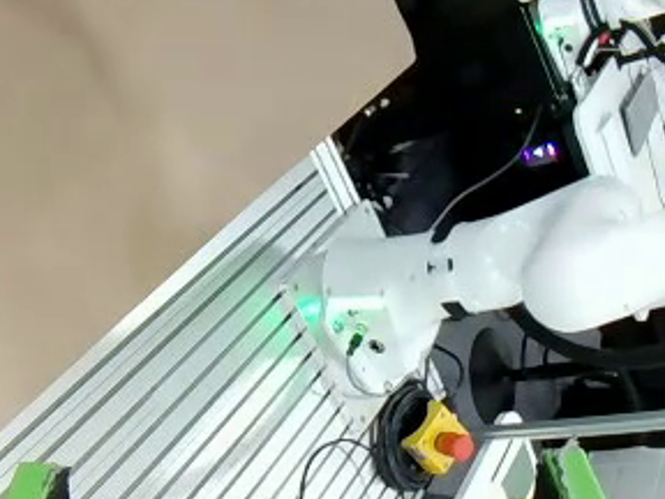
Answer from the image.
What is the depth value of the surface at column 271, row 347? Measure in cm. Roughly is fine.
100 cm
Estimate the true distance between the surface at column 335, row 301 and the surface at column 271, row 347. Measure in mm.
109 mm
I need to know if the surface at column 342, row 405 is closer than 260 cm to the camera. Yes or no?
Yes
